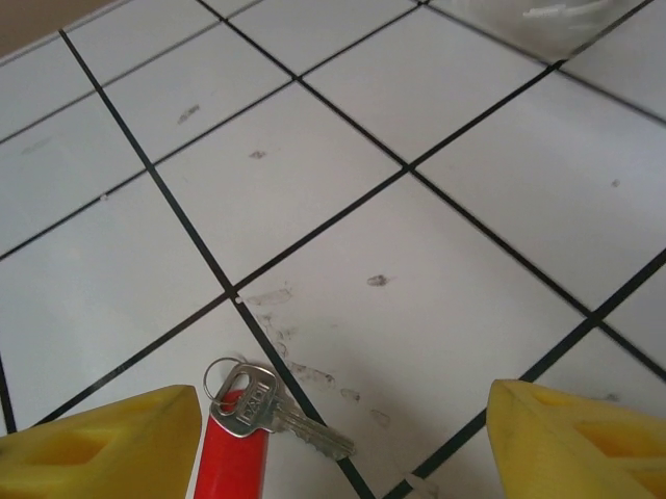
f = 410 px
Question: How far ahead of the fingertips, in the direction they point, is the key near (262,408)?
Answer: approximately 0.040 m

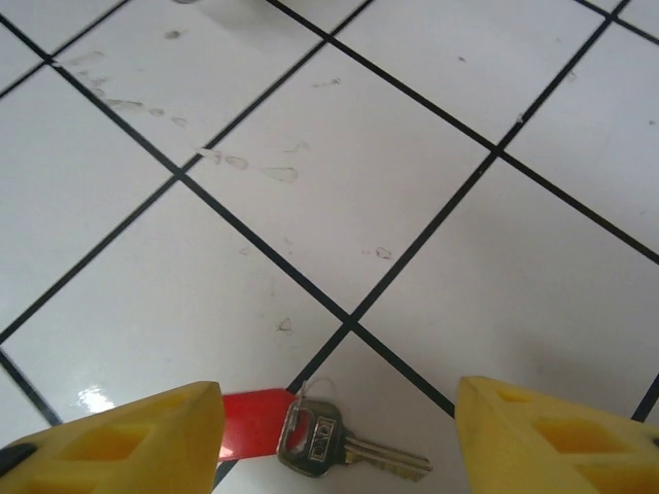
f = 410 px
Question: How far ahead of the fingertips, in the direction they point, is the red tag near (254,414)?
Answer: approximately 0.037 m

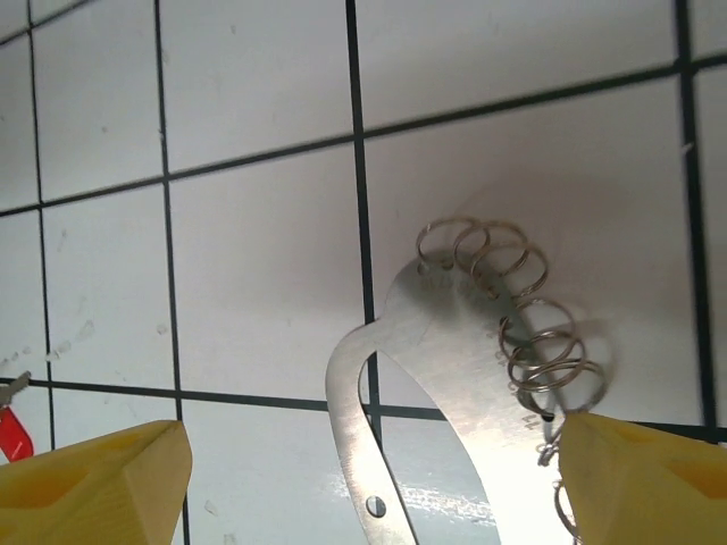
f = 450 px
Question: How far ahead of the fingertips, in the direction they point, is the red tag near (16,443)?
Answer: approximately 0.121 m

